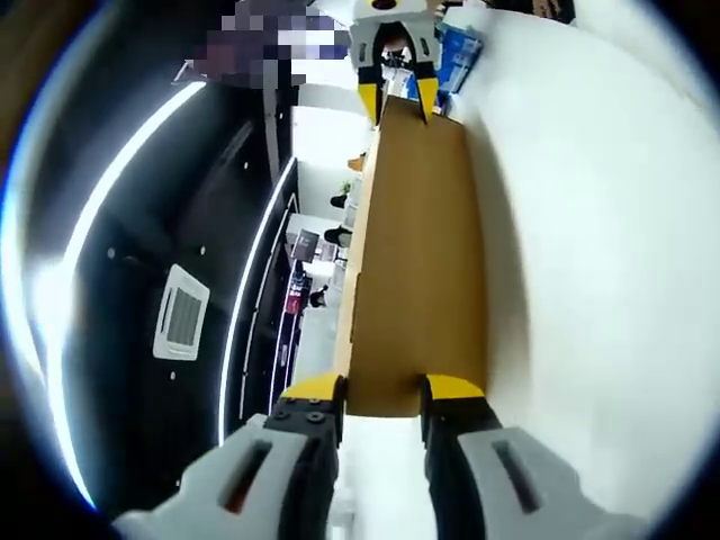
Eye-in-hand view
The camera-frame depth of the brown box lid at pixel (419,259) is 14 centimetres.
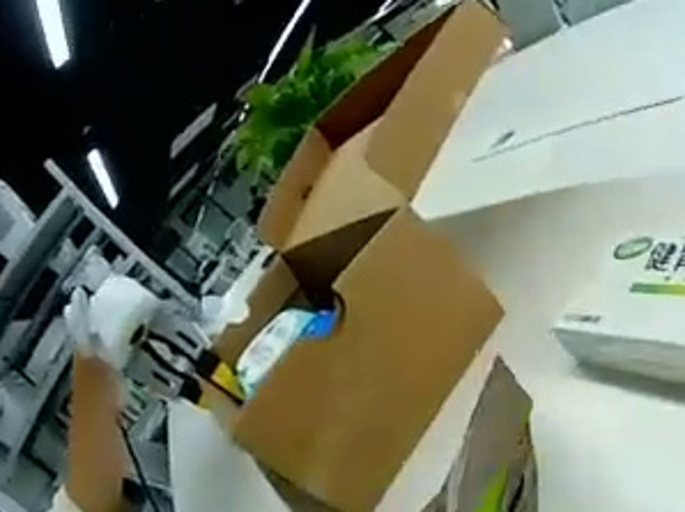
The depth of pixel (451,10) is 29 centimetres.
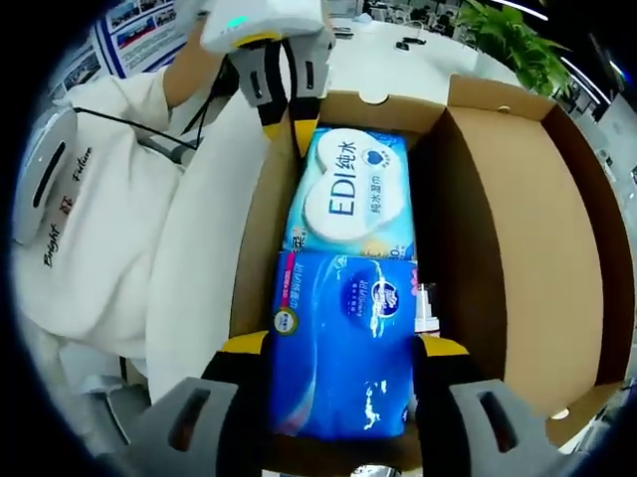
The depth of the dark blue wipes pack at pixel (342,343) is 12 centimetres.
